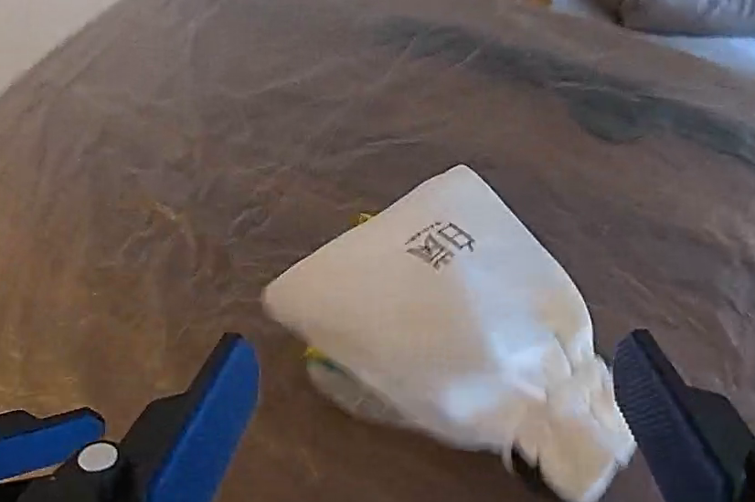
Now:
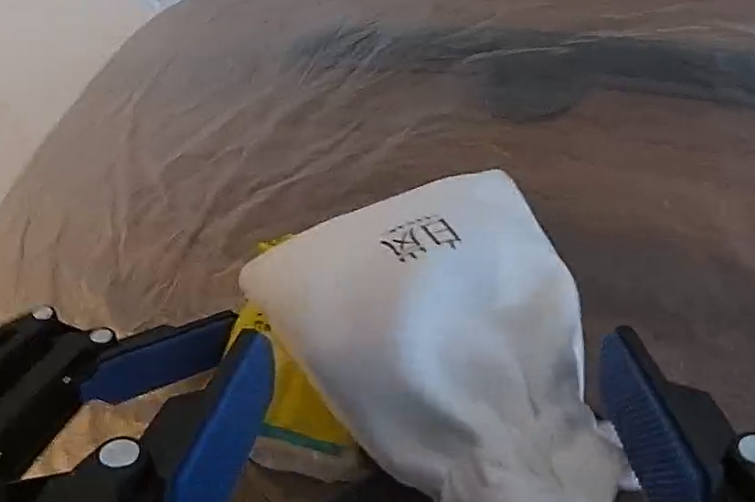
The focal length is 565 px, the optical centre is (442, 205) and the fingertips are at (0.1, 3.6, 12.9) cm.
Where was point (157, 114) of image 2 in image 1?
[230, 45]
